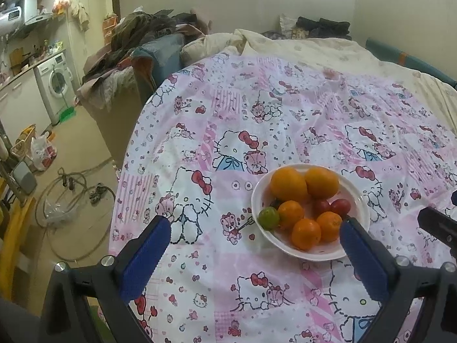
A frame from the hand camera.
**Question:** Which sits closer to the camera, the red tomato near (x=340, y=206) or the plate near (x=324, y=252), in this frame?
**Answer:** The plate

**Question:** What's the range from the camera to the cartoon-print cloth near (x=227, y=120)?
**Answer:** ~496 mm

**Question:** Tell me the distance from the viewpoint to the green fruit near (x=268, y=218).
**Answer:** ~267 mm

